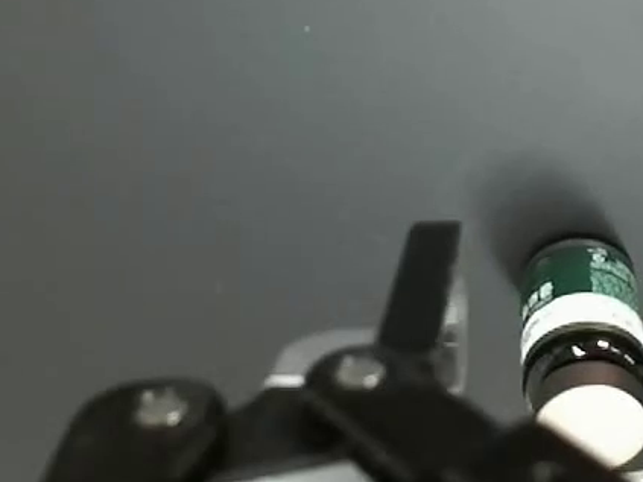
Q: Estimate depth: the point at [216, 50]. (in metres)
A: 0.557
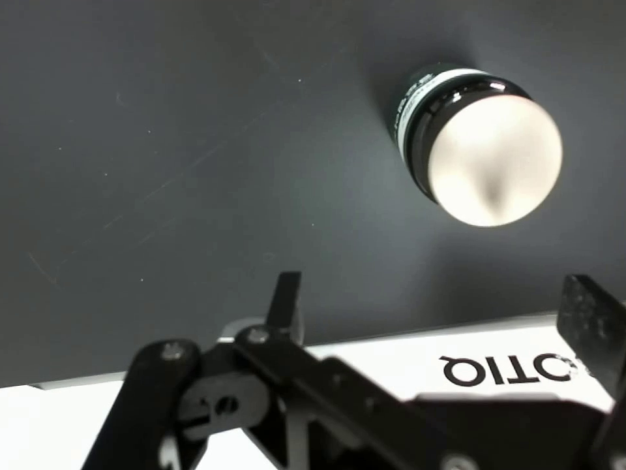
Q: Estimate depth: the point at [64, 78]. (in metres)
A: 0.298
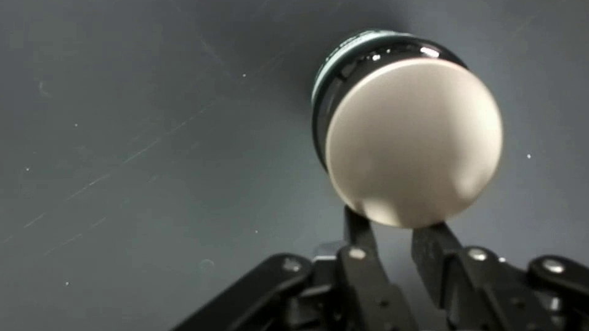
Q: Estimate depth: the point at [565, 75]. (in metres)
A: 0.241
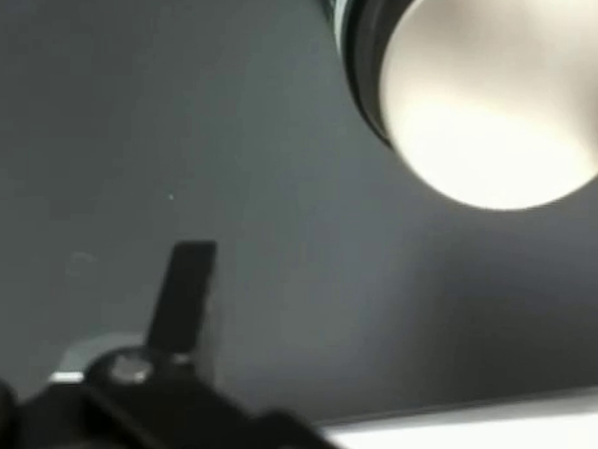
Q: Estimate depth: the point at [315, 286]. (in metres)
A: 0.336
